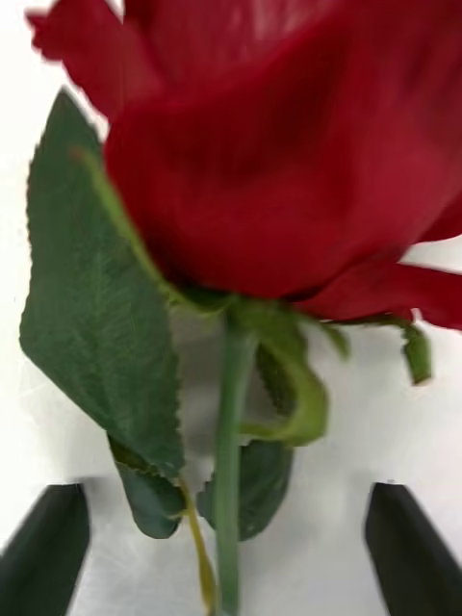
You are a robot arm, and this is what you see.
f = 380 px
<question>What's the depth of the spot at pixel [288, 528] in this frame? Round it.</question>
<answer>Approximately 0.12 meters</answer>
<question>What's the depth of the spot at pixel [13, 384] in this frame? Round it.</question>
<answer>Approximately 0.10 meters</answer>
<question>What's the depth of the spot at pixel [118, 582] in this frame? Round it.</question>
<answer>Approximately 0.11 meters</answer>
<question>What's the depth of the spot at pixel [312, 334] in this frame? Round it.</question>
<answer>Approximately 0.12 meters</answer>
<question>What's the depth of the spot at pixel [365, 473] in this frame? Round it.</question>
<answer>Approximately 0.12 meters</answer>
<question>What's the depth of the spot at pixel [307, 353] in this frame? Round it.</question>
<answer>Approximately 0.12 meters</answer>
